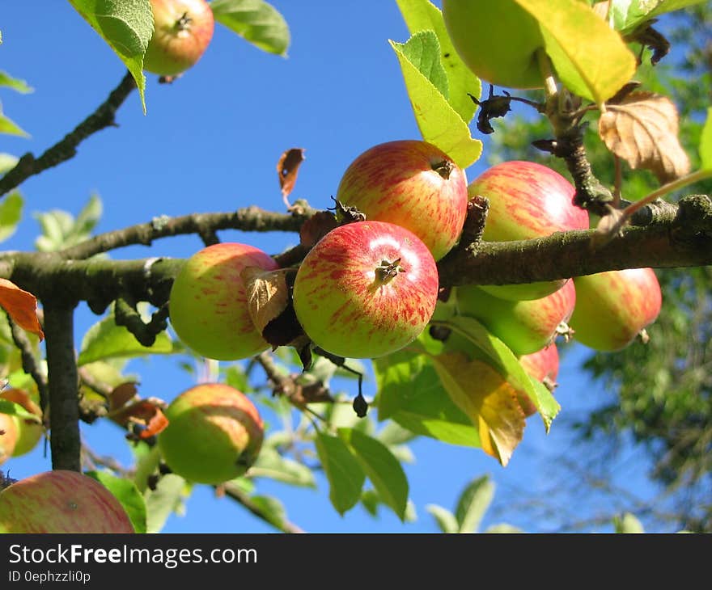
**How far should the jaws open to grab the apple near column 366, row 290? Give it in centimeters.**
Approx. 6.4 cm.

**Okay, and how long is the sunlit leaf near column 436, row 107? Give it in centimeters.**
Approx. 6.6 cm.

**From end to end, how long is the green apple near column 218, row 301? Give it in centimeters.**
Approx. 5.7 cm.

